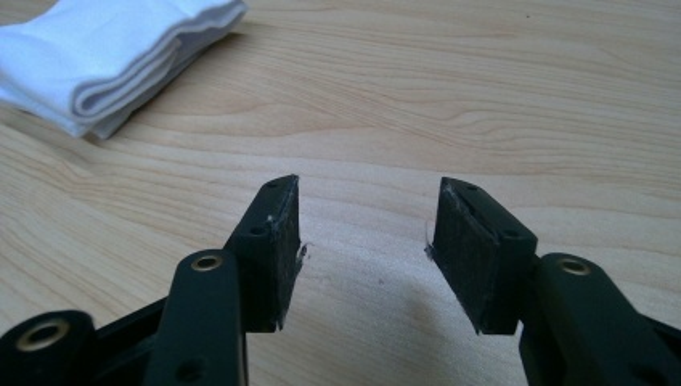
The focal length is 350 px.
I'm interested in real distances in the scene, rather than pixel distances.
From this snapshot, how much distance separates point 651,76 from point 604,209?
3.65 inches

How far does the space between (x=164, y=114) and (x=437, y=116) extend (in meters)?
0.141

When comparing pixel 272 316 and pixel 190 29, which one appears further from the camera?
pixel 190 29

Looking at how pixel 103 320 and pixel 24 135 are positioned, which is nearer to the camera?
pixel 103 320

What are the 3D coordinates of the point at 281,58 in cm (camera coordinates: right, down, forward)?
(-3.4, -7.8, 20.4)

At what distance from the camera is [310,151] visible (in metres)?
0.162

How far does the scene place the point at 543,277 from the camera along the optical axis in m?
0.064

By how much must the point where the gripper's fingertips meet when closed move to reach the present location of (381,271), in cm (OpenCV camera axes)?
(0.6, 2.2, 1.4)

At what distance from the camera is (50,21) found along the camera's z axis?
18.3 centimetres

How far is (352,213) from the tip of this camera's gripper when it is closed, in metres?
0.029

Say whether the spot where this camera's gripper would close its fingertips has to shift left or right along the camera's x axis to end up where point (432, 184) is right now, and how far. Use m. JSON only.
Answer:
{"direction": "right", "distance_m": 0.030}

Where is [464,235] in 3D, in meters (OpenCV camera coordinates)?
(0.028, 0.010, 0.079)

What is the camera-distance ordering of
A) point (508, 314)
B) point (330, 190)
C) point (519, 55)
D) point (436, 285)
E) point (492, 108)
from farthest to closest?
point (519, 55) → point (492, 108) → point (330, 190) → point (436, 285) → point (508, 314)

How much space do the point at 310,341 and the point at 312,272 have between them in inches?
0.94

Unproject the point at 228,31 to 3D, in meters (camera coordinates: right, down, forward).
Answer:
(-0.067, -0.097, 0.208)

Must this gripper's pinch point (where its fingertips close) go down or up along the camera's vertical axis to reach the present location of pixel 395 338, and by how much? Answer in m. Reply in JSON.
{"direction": "down", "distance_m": 0.041}

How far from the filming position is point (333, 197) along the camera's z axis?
146 millimetres

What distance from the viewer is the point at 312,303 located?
122mm

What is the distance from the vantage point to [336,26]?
0.720 feet

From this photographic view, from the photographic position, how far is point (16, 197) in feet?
0.524

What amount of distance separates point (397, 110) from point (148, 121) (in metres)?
0.129

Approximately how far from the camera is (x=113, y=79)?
0.530ft

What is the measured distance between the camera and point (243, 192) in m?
0.151

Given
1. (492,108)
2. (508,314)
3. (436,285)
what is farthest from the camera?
(492,108)

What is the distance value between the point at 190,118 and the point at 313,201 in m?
0.087

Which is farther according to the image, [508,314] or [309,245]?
[309,245]

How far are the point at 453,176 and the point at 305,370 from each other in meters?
0.094
